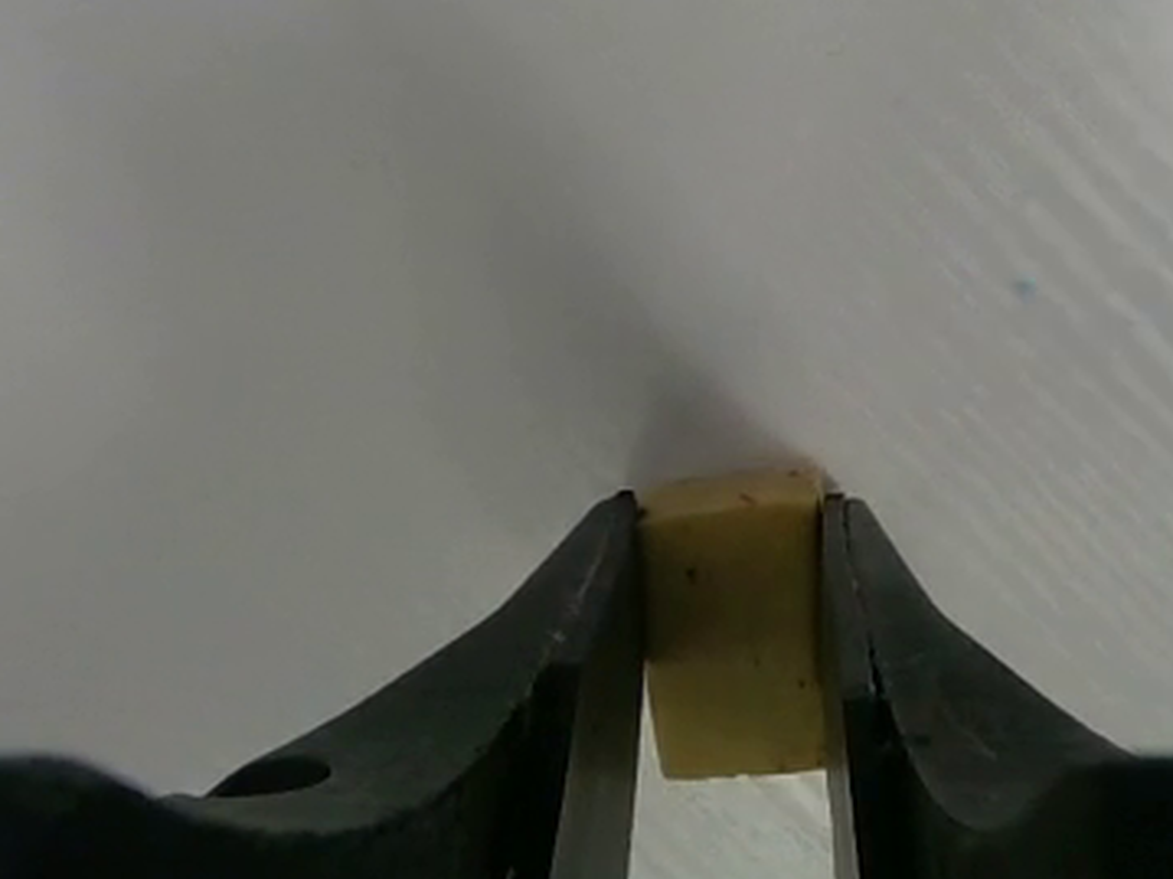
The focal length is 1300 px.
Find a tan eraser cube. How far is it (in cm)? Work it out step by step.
Pixel: (730, 625)
Edge pixels: (732, 475), (736, 776)
Apparent size = sqrt((736 - 732)^2 + (776 - 475)^2) = 301 px
Real size: about 3.3 cm
Depth = focal length * real size / apparent size = 1300 * 3.3 / 301 = 14.3 cm
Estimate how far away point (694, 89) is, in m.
0.140
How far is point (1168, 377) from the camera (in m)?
0.144
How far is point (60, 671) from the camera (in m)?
0.164
